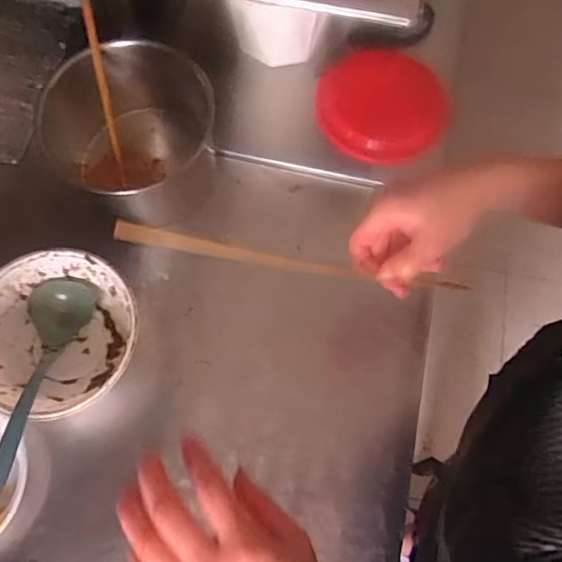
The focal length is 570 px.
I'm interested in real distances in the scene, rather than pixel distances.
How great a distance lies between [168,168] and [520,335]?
3.331ft

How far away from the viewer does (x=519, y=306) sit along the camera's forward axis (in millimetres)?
1379

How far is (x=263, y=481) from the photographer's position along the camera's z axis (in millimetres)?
542

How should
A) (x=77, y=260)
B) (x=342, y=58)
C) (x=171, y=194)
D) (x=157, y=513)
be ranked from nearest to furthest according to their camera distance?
(x=157, y=513), (x=77, y=260), (x=171, y=194), (x=342, y=58)

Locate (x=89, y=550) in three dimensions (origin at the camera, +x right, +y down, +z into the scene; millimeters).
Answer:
(-175, 245, 518)

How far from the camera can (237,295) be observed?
61.1cm

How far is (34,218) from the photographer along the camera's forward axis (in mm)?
644

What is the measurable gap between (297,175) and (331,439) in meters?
0.30

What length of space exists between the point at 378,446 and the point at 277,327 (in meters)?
0.16

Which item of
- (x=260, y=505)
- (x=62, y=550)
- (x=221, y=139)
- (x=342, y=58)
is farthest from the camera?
(x=221, y=139)

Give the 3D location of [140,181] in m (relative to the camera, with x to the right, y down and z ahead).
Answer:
(-0.161, -0.115, 0.655)

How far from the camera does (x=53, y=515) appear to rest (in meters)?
0.53

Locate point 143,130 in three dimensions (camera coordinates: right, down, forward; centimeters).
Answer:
(-16.4, -18.0, 67.9)

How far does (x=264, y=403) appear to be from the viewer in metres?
0.57

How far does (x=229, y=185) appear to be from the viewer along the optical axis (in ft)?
2.18

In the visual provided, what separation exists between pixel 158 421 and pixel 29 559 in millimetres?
163

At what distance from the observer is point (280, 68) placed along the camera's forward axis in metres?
0.72

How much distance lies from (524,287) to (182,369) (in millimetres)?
1076

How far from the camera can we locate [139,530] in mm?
307

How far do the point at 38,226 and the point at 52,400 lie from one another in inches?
7.96

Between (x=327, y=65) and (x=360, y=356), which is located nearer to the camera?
(x=360, y=356)

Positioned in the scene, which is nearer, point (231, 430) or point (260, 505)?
point (260, 505)

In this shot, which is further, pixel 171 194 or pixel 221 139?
pixel 221 139
